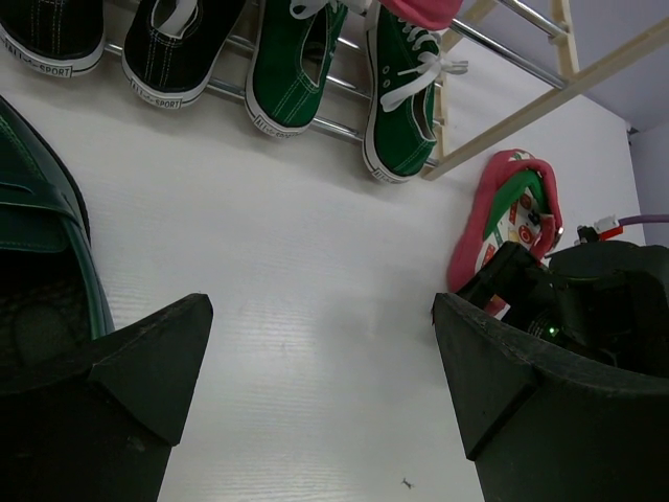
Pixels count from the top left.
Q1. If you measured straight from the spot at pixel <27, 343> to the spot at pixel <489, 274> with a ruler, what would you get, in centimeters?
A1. 36.0 cm

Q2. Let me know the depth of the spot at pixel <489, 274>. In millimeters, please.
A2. 378 mm

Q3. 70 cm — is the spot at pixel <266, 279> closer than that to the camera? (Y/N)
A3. Y

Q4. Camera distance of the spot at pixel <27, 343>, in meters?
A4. 0.252 m

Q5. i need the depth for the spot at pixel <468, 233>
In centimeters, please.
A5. 49.5 cm

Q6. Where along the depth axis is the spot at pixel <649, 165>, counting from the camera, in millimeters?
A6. 803 mm

